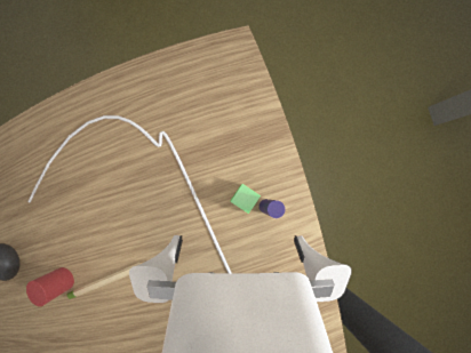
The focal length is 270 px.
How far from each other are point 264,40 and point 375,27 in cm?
63.0

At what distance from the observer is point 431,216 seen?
1076 mm

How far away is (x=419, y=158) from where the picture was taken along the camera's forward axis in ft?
3.571

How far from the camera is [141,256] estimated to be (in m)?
0.315

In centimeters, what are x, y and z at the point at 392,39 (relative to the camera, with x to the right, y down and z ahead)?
(83.1, -73.2, 112.4)

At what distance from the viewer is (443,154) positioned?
1099 millimetres

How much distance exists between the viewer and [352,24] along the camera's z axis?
1.114 meters

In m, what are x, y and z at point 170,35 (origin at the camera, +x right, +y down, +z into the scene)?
(-0.286, -0.631, 1.061)

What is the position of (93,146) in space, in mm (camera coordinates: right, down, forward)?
(-188, -42, 320)

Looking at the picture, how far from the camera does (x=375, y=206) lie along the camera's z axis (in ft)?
3.481

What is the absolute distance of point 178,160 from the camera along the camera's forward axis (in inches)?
12.63

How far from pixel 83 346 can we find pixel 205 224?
0.276 metres

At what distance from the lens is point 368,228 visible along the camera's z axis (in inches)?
41.48

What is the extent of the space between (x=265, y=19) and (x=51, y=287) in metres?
1.257

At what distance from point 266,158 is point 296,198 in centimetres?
6.2

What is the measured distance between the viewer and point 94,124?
32.2 centimetres
